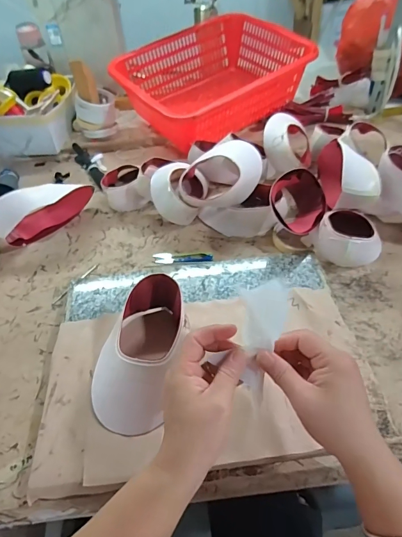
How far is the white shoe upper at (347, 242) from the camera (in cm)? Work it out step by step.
Opposite edges: (313, 243), (381, 242)
Real span ≈ 11.3 cm
Span in pixels = √((381 − 313)² + (243 − 242)²) = 68 px
Focal length ≈ 360 px
Depth = focal length × real span / span in pixels = 360 × 11.3 / 68 = 59.8 cm
